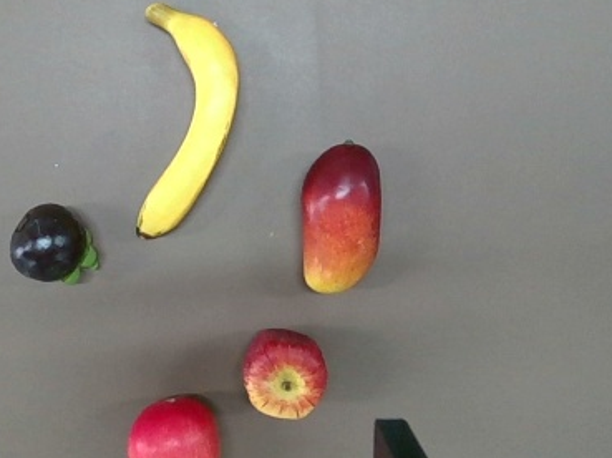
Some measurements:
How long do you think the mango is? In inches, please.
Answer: 4.6 inches
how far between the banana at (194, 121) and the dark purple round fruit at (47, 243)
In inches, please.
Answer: 5.8 inches
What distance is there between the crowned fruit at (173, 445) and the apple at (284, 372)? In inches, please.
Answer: 4.1 inches
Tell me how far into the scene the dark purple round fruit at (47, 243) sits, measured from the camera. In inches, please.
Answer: 19.5 inches
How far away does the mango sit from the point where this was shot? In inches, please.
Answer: 19.5 inches
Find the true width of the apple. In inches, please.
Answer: 2.6 inches
